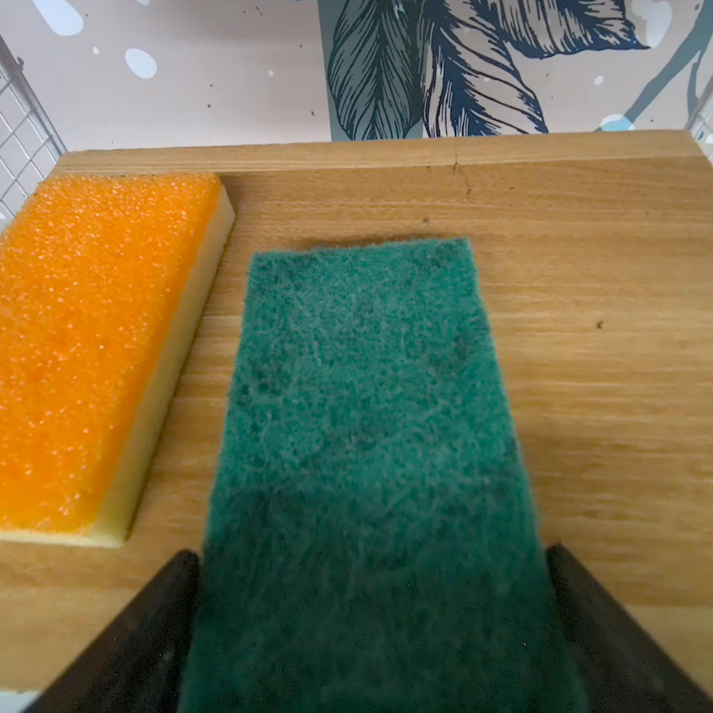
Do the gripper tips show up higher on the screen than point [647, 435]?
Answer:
No
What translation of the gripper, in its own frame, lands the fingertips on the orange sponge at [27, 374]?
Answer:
Left by 9.0 cm; up by 2.1 cm; forward by 3.7 cm
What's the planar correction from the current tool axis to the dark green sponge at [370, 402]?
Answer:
Right by 0.1 cm; up by 2.1 cm
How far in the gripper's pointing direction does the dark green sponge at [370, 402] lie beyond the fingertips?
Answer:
2.5 cm
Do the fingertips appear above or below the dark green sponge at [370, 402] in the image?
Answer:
Below
